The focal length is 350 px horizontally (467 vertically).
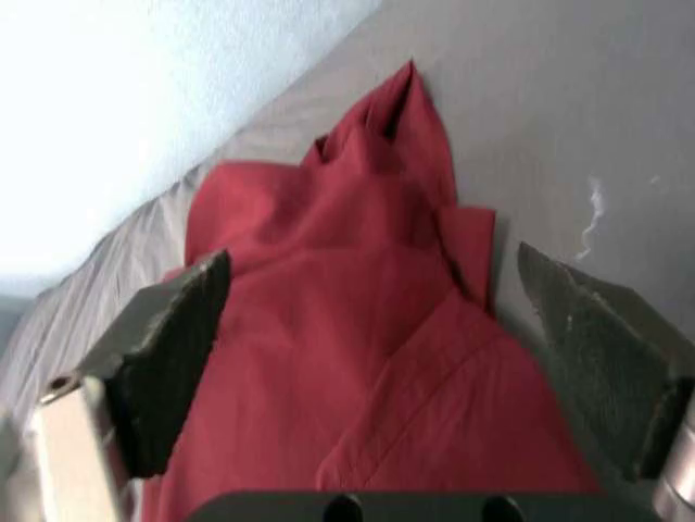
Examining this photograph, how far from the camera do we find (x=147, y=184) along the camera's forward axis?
631 mm

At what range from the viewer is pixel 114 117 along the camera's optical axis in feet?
1.714

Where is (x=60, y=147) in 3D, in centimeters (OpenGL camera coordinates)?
(-46.3, 14.1, -57.0)

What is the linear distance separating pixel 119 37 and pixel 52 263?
627mm

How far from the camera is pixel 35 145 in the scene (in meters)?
0.566

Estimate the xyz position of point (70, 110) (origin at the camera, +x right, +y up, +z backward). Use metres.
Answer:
(-0.405, 0.168, -0.516)

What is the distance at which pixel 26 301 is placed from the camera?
1000 mm

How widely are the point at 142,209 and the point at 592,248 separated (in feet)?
2.342

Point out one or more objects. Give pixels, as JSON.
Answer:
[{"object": "crumpled red garment", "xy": [358, 325]}]

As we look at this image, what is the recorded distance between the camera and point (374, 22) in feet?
1.251

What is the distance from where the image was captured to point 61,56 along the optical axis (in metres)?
0.452

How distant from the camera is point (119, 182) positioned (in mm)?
629

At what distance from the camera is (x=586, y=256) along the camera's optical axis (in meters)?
0.169

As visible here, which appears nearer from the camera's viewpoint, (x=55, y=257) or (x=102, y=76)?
(x=102, y=76)

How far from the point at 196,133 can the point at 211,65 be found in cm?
11.1

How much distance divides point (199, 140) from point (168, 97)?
6.9cm
